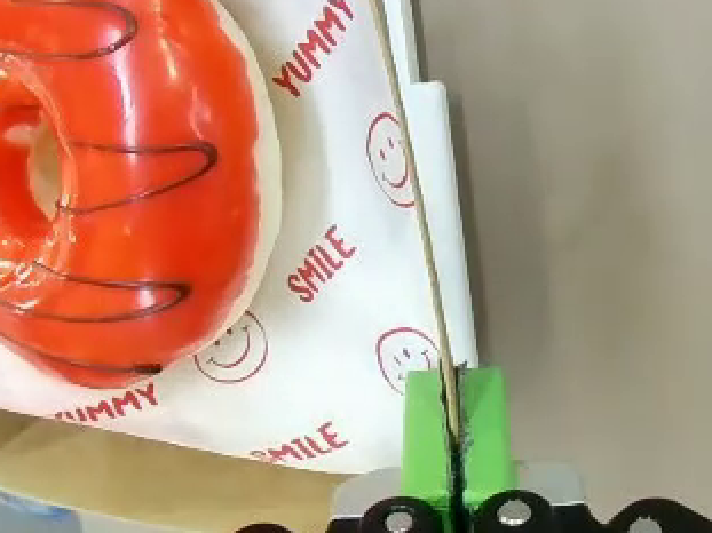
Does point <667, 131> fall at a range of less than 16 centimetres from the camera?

No

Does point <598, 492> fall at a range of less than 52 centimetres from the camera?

Yes

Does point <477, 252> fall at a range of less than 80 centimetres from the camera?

Yes

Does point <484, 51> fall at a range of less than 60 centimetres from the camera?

Yes

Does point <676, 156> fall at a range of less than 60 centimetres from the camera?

Yes

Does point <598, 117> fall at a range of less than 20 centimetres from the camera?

No

